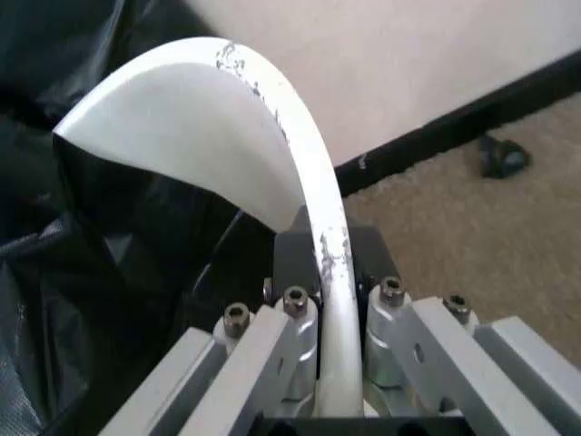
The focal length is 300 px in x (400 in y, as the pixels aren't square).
front-most of point x=487, y=51, point x=218, y=109 ... point x=218, y=109
point x=215, y=71 depth ... 13.6 centimeters
sensor-to-point x=242, y=134 distance ... 16.4 centimeters
proximity winner point x=179, y=109 vs point x=463, y=264 ... point x=179, y=109
